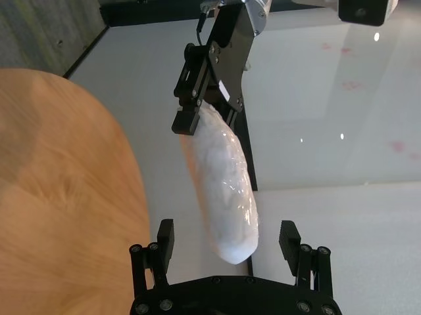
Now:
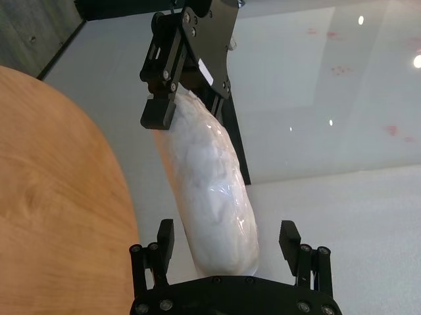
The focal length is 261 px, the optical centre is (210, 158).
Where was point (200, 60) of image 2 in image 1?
[220, 81]
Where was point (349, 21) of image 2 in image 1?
[364, 39]
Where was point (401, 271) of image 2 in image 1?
[397, 281]
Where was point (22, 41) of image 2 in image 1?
[51, 44]
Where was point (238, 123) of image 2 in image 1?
[249, 132]
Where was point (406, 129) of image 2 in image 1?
[412, 147]
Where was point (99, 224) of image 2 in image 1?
[117, 216]
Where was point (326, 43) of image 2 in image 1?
[339, 59]
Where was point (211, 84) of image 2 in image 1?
[228, 100]
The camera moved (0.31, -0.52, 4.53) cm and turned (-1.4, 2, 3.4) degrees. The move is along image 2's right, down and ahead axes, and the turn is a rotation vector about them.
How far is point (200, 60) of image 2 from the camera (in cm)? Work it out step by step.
Match in image 1: (220, 81)
Lens distortion: small
Corrected for the turn = (220, 81) rotated by (1.4, -2, -3.4) degrees = (206, 74)
Shift in y = 74 - 60 = 14 px
Pixels from centre = 74 - 158 = -84 px
Depth = (focal length · move down - pixels from centre · move ahead) / shift = (261 · (-0.52) - (-84) · 4.53) / 14 = (-135.72 - (-380.52)) / 14 = 244.8 / 14 = 17.5 cm
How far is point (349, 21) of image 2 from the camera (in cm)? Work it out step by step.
Match in image 1: (364, 39)
Lens distortion: small
Corrected for the turn = (364, 39) rotated by (1.4, -2, -3.4) degrees = (346, 25)
Shift in y = 25 - 21 = 4 px, too small to triangulate
Estimated depth ≈ 150.9 cm
